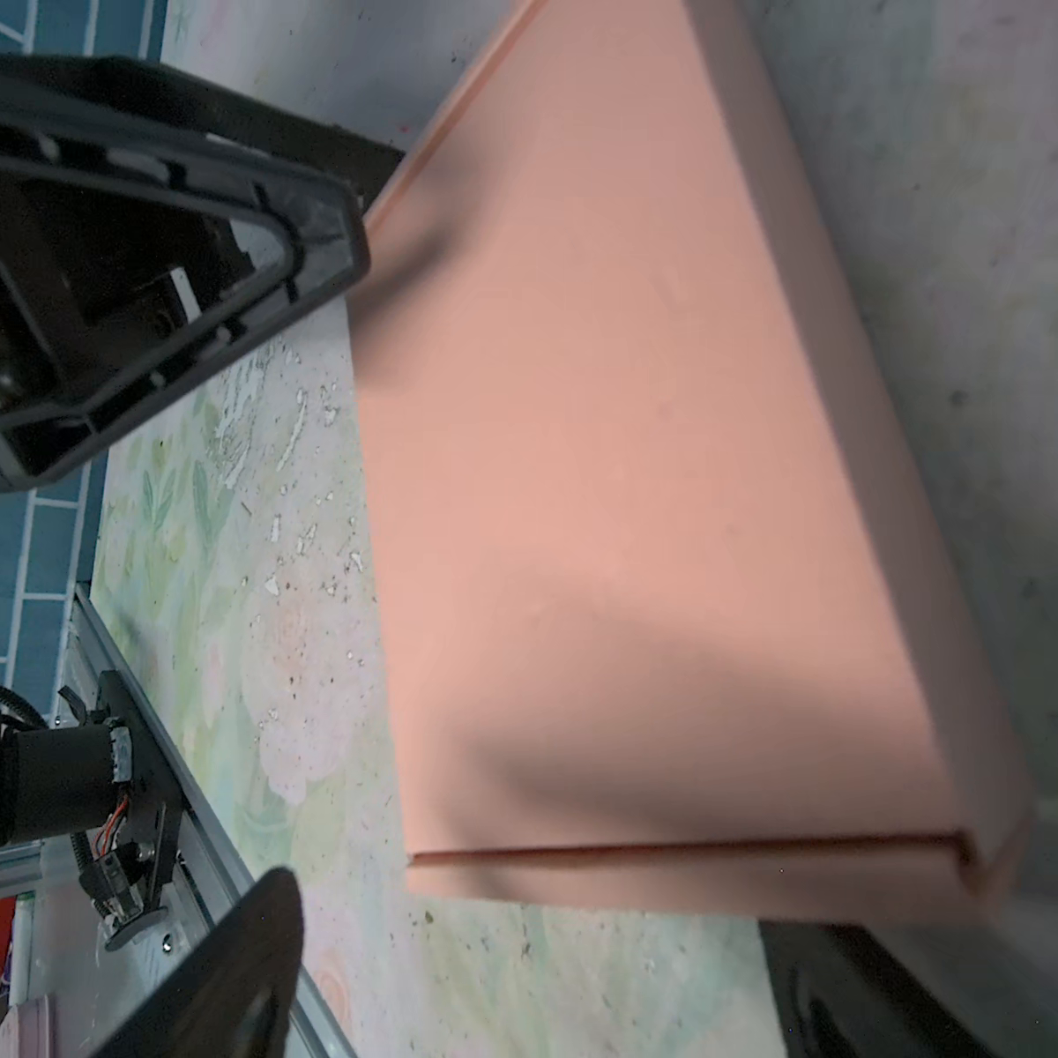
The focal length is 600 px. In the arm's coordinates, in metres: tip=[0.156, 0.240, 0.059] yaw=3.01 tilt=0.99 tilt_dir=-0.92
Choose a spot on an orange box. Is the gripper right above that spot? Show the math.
Orange box: at (592, 233)
Where the gripper would land: (544, 885)
Error right in the picture: about 0.017 m
Error up in the picture: about 0.100 m
Picture right, in the arm's axes = (cos(yaw), sin(yaw)) = (cos(3.01), sin(3.01)) = (-0.991, 0.131)
Picture up, in the arm's axes = (-sin(yaw), cos(yaw)) = (-0.131, -0.991)
Move = error right * picture right + error up * picture up = 0.017 * (-0.991, 0.131) + 0.100 * (-0.131, -0.991) = (-0.030, -0.097) m
Target = tip + move = (0.156, 0.240) + (-0.030, -0.097) = (0.126, 0.143) m
Distance to move = sqrt((-0.030)^2 + (-0.097)^2) = 0.102 m
Lined up (within 0.02 m)? 0.102 >= 0.02, so no
